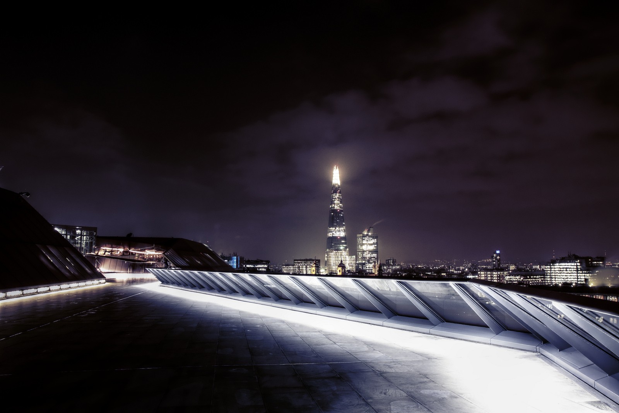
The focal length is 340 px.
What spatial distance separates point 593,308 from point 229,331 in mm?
8216

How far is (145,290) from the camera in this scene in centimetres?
2405

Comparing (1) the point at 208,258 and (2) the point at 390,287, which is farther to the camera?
(1) the point at 208,258

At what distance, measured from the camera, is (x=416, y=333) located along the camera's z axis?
941 centimetres

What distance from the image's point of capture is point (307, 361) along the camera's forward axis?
6.75 metres

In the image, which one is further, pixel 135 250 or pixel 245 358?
pixel 135 250

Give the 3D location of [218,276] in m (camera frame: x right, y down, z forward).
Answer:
(-5.17, 4.00, 19.47)

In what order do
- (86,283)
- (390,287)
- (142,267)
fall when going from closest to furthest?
(390,287) → (86,283) → (142,267)

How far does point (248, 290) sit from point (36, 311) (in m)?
8.59

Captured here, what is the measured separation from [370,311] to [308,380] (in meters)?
6.17

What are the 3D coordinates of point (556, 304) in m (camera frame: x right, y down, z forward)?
(3.49, 1.39, 4.83)

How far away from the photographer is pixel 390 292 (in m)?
10.1

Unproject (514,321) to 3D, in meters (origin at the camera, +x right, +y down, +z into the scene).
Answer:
(4.84, 2.72, 8.09)

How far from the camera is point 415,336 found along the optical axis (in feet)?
29.5

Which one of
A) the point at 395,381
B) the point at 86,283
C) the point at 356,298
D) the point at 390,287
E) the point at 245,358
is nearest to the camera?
the point at 395,381

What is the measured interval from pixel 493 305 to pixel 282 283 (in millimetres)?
7997

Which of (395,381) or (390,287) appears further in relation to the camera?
(390,287)

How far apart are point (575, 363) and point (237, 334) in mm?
7364

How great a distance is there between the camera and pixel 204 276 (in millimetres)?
21812

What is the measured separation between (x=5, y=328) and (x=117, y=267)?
6435cm

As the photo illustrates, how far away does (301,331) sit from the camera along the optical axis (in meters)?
9.80

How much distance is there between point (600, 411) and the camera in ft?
14.8

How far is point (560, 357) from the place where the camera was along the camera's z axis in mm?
6375
